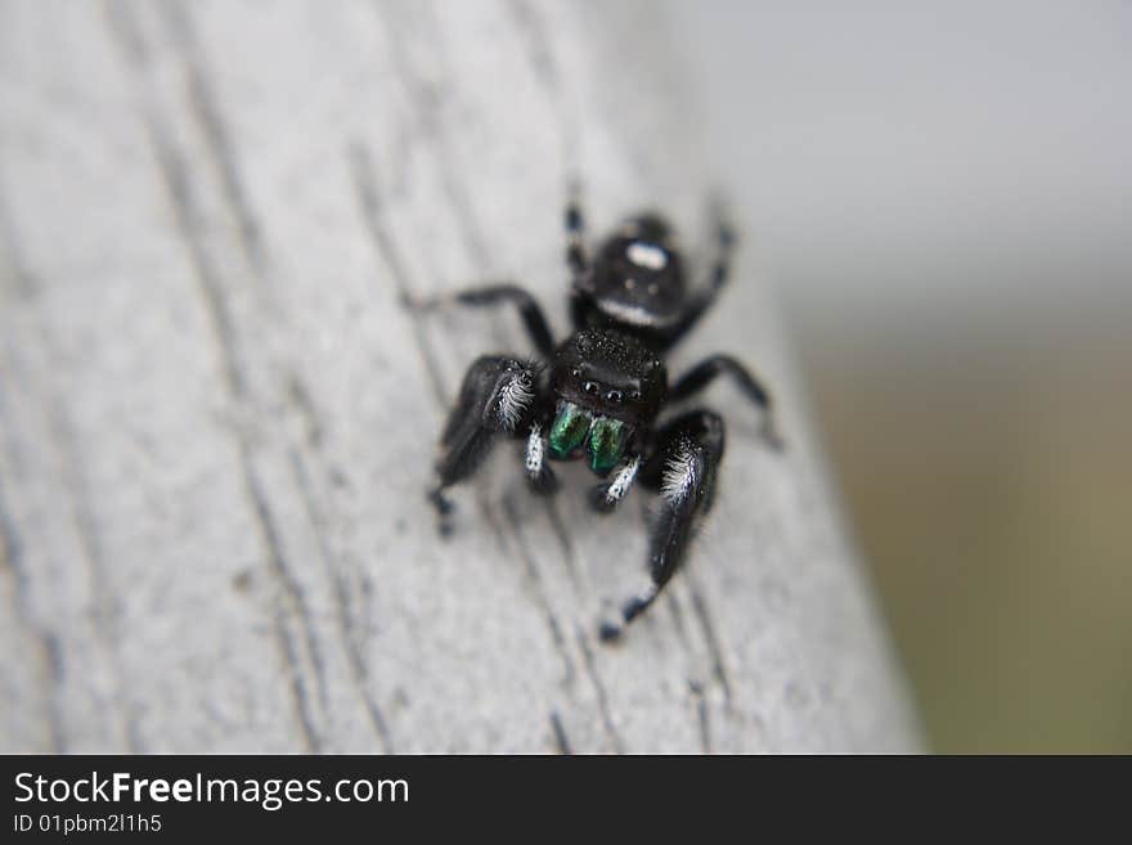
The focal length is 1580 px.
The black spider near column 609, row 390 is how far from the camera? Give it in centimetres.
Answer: Somewhere near 5.3 centimetres.
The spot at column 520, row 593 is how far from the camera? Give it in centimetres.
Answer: Somewhere near 4.7 centimetres.
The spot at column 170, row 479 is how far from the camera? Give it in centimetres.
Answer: Somewhere near 4.9 centimetres.
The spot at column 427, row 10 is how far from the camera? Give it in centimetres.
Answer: Somewhere near 5.5 centimetres.
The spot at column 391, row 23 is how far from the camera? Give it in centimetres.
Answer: Somewhere near 5.4 centimetres.
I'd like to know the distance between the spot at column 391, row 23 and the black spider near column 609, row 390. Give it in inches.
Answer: Roughly 0.6 inches in a straight line.
